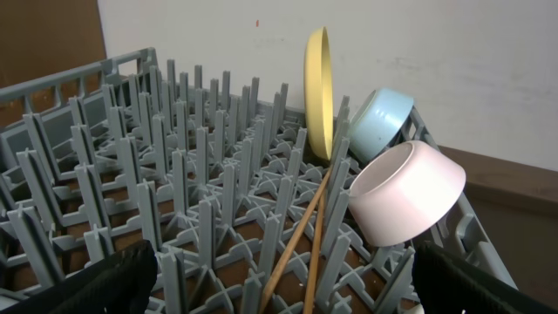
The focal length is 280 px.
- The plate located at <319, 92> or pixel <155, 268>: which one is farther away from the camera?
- The plate located at <319, 92>.
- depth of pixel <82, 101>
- 35.4 centimetres.
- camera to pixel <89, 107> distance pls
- 40.5 centimetres.
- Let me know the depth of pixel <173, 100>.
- 52.6 centimetres.
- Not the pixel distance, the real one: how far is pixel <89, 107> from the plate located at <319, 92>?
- 33.1 centimetres.
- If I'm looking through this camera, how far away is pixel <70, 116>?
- 37.4 centimetres.
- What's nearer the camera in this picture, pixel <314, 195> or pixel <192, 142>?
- Pixel <314, 195>.
